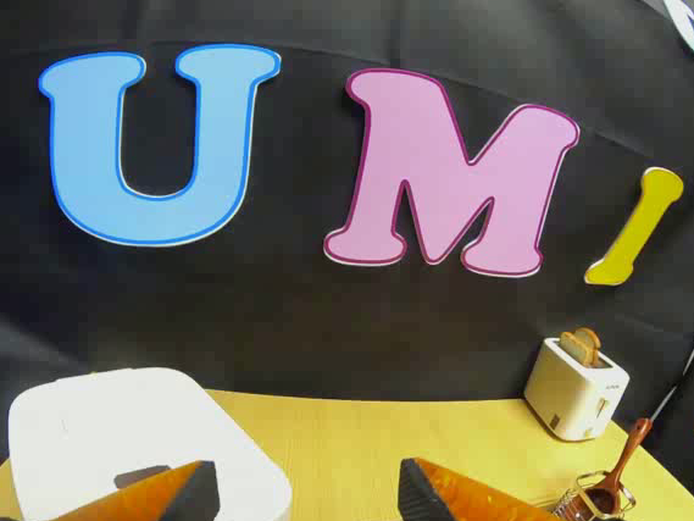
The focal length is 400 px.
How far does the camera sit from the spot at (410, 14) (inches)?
Its depth is about 16in.
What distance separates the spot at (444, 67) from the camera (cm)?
That's 45cm.
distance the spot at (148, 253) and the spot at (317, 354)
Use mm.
Straight line: 331mm.
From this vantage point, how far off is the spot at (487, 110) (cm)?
47cm.
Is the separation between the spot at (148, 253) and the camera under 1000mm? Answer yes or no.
yes
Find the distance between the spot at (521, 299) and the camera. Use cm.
Roughly 63cm.
